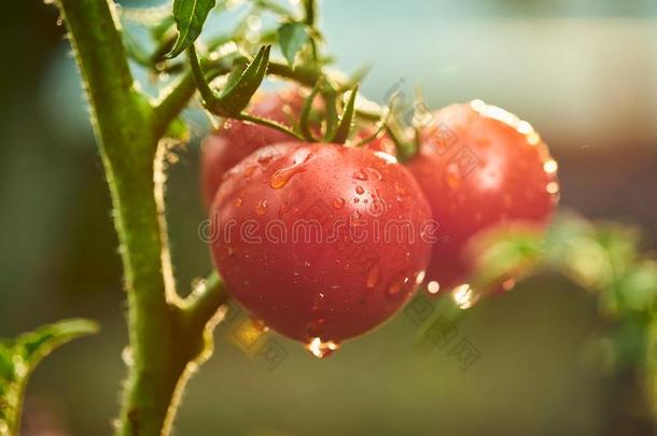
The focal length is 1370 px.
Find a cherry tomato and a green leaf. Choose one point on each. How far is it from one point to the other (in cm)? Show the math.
Cherry tomato: pixel (320, 240), depth ~ 38.0 cm
Green leaf: pixel (243, 85), depth ~ 34.8 cm
Offset across the image ~ 4.4 cm
Depth offset = 38.0 - 34.8 = 3.2 cm
Total distance = sqrt(offset across the image**2 + depth offset**2) = sqrt(4.4**2 + 3.2**2) = 5.4 cm
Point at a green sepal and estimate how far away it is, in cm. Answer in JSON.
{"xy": [346, 120], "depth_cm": 39.2}
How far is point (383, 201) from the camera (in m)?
0.382
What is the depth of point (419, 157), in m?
0.443
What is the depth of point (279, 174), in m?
0.381
